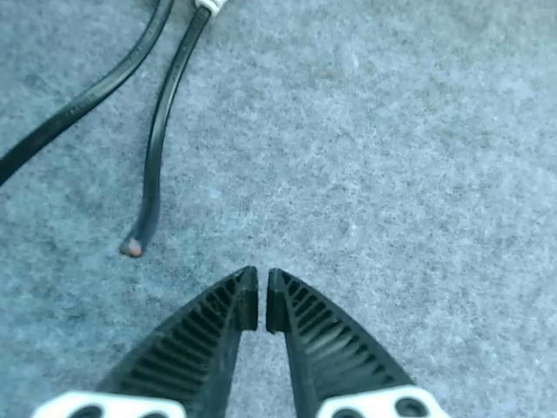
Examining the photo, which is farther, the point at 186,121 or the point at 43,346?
the point at 186,121

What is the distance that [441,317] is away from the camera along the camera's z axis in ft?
0.486

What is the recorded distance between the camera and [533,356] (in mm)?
150

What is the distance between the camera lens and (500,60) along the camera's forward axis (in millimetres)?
180

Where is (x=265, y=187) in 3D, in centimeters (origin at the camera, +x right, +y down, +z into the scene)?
(-0.9, -0.8, 14.9)

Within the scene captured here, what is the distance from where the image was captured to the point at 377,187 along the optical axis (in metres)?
0.156

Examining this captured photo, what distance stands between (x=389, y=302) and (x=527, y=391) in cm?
6.2

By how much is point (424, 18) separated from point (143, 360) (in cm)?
17.7

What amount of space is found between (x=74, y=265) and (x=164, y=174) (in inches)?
1.69

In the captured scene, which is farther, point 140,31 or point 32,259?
point 140,31

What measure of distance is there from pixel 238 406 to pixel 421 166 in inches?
4.46

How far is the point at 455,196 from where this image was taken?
160 mm

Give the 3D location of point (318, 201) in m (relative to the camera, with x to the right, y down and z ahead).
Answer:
(0.011, -0.003, 0.151)

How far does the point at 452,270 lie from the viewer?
0.153 metres

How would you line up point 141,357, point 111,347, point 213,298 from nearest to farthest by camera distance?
point 141,357
point 213,298
point 111,347

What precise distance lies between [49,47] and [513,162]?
19.2 cm

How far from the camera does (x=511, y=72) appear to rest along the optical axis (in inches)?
7.05

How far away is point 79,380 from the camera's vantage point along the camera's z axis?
126 mm

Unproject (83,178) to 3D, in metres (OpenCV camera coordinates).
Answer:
(-0.073, -0.011, 0.140)

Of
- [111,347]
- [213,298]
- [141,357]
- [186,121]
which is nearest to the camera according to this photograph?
[141,357]

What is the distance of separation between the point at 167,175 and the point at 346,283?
0.253 ft

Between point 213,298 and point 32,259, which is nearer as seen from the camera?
point 213,298

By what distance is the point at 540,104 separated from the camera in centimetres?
17.7
